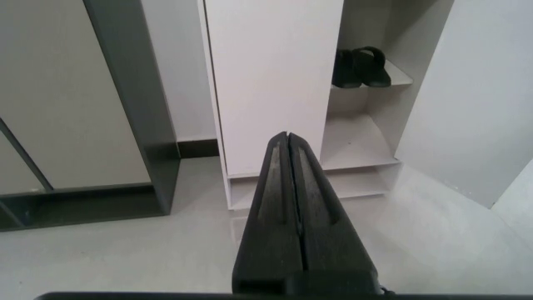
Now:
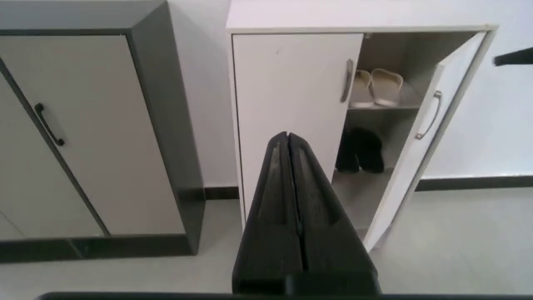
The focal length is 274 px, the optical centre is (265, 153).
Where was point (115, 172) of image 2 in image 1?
[43, 85]
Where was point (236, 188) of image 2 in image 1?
[215, 142]
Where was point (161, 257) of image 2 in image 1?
[124, 221]
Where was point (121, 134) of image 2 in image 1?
[40, 17]
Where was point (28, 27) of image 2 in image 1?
out of view
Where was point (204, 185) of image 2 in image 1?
[177, 139]
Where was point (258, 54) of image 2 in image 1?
out of view
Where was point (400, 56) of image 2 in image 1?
out of view
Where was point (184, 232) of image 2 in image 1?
[149, 180]
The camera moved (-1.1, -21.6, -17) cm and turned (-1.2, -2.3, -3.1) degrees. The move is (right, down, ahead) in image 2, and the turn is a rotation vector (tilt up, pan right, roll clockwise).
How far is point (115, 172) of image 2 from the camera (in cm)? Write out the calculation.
Same point in image 1: (43, 85)
Lens distortion: small
With the camera's turn undone = (43, 85) rotated by (1.2, 2.3, 3.1) degrees = (63, 70)
Parallax in y = 70 - 172 = -102 px
Pixels from centre = 70 - 153 = -83 px
Depth = (focal length * move down - pixels from centre * move ahead) / parallax = (274 * (-21.6) - (-83) * (-17)) / (-102) = (-5918.4 - 1411) / (-102) = -7329.4 / (-102) = 71.9 cm
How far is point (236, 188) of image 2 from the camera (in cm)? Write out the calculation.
Same point in image 1: (215, 142)
Lens distortion: small
With the camera's turn undone = (215, 142) rotated by (1.2, 2.3, 3.1) degrees = (227, 134)
Parallax in y = 134 - 188 = -54 px
Pixels from centre = 134 - 153 = -19 px
Depth = (focal length * move down - pixels from centre * move ahead) / parallax = (274 * (-21.6) - (-19) * (-17)) / (-54) = (-5918.4 - 323) / (-54) = -6241.4 / (-54) = 115.6 cm
